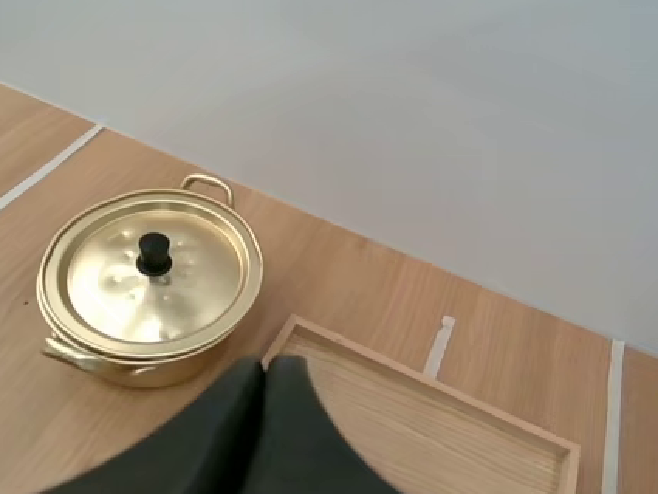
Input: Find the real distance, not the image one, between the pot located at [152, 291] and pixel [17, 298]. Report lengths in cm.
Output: About 15.3 centimeters.
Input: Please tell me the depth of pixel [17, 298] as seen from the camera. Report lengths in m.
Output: I'd estimate 0.522 meters.
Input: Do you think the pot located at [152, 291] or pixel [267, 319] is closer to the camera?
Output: The pot located at [152, 291] sits closer.
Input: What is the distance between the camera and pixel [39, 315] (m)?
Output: I'd say 0.514 meters.
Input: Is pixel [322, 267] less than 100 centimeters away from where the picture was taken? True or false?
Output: true
